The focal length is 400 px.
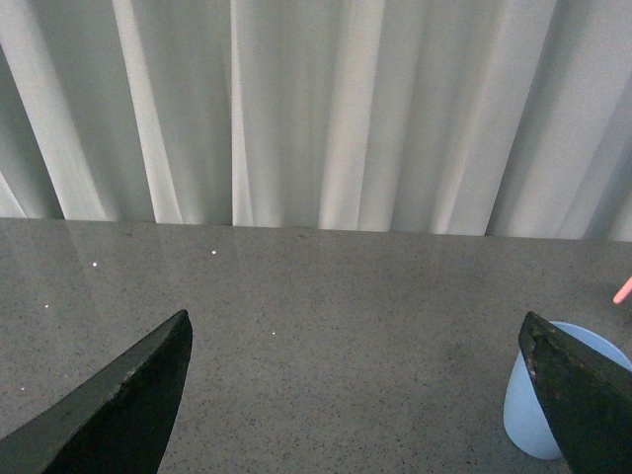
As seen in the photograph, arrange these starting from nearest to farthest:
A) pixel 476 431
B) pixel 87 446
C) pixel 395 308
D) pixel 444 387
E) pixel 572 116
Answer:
1. pixel 87 446
2. pixel 476 431
3. pixel 444 387
4. pixel 395 308
5. pixel 572 116

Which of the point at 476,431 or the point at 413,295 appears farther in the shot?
the point at 413,295

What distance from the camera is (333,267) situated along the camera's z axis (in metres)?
0.57

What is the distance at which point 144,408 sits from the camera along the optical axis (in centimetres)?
7.6

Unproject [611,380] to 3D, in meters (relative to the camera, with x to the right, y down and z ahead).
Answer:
(0.055, 0.026, 0.073)

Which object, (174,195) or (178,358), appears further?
(174,195)

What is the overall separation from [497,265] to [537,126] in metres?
0.21

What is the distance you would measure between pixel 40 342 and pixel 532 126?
0.70 metres

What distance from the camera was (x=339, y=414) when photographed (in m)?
0.37

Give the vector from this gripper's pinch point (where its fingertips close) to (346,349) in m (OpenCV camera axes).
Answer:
(0.025, 0.097, 0.338)

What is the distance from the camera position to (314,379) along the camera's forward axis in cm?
40.3

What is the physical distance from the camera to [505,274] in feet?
1.88

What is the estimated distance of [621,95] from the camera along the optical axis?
1.697 feet

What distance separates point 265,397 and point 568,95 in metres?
0.55

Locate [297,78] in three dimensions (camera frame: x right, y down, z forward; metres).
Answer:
(-0.025, -0.235, 0.561)

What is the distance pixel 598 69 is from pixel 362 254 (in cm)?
39.3

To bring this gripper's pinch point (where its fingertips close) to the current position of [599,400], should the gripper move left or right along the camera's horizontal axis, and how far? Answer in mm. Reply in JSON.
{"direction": "right", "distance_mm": 45}

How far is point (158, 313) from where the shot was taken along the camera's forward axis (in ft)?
1.57

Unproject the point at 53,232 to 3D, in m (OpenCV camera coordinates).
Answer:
(-0.425, -0.017, 0.634)

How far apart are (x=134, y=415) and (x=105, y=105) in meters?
0.63

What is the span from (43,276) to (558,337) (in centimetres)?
61.8

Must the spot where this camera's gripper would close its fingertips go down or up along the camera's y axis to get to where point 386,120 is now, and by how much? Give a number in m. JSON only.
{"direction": "up", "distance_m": 0.194}

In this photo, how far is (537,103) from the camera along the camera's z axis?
1.821ft

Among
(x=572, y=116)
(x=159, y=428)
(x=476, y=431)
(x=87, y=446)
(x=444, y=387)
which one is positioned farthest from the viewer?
(x=572, y=116)

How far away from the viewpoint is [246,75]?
1.687 ft

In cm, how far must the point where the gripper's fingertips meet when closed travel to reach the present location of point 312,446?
28.7

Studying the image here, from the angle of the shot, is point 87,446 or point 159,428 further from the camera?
point 159,428
